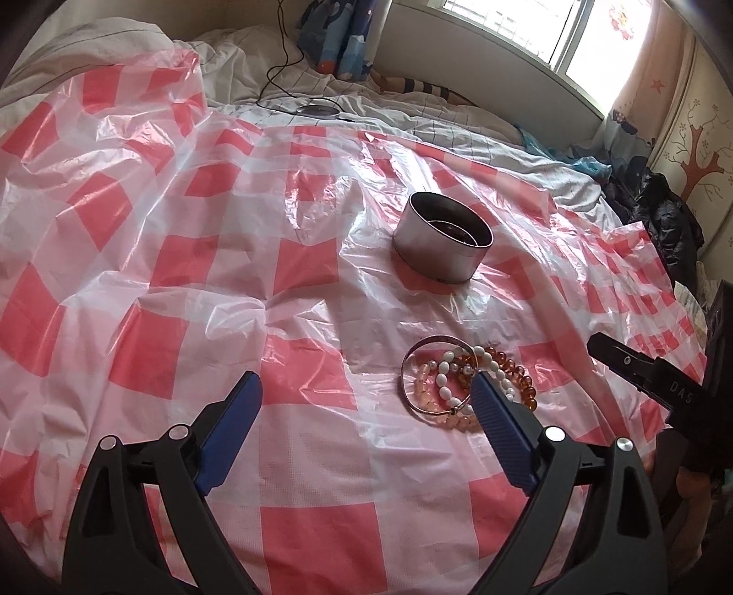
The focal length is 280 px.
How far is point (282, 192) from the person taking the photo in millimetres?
270

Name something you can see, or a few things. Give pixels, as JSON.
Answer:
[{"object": "amber round-bead bracelet", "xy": [522, 384]}, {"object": "tree decal", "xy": [696, 155]}, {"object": "window", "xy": [517, 27]}, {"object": "thin plain metal bangle", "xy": [414, 357]}, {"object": "pale pink round-bead bracelet", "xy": [423, 389]}]

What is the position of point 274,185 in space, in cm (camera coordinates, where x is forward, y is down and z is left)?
(27.4, -12.0, 9.6)

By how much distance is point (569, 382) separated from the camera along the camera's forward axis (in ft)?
0.690

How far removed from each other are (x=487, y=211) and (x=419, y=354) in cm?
25.4

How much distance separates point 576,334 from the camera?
230mm

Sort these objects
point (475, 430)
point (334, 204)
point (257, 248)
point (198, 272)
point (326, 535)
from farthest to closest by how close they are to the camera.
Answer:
point (334, 204) → point (257, 248) → point (198, 272) → point (475, 430) → point (326, 535)

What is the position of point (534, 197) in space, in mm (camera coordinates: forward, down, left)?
(487, -212, -358)

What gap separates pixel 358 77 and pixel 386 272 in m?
0.844

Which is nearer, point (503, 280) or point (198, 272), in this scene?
point (198, 272)

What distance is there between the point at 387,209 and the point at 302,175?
0.108 m

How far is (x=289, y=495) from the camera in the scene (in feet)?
0.347

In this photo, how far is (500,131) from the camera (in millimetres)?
834

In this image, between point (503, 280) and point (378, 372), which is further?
point (503, 280)

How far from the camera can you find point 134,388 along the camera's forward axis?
118 millimetres

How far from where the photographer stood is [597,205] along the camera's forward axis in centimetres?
71.2

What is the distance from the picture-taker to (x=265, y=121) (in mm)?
443

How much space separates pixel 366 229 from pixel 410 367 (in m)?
0.143
